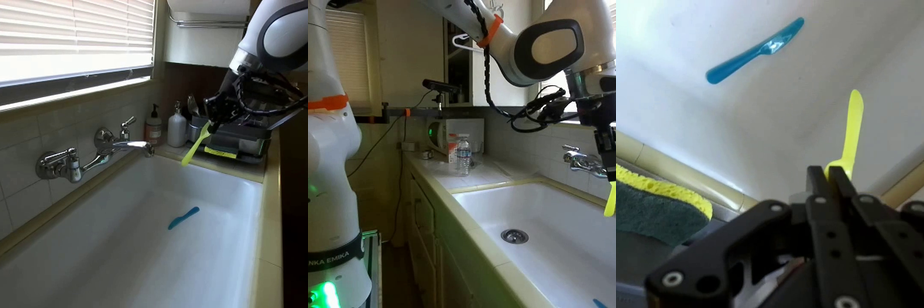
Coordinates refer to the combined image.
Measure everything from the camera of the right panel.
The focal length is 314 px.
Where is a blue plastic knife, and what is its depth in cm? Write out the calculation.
Position in the image: (756, 51)
Edge pixels: (707, 81), (802, 26)
Span in the image = √((802 - 707)² + (81 - 26)²) = 110 px
Physical span ≈ 17.0 cm
Distance from the camera = focal length · physical span / span in the image = 314 · 17.0 / 110 = 48.5 cm
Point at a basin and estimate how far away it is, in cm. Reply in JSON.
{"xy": [747, 128], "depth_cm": 55.8}
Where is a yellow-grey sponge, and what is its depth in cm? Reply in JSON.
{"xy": [641, 204], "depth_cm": 30.1}
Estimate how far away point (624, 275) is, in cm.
29.4
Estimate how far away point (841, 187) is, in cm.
14.3
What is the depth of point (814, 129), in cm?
59.3
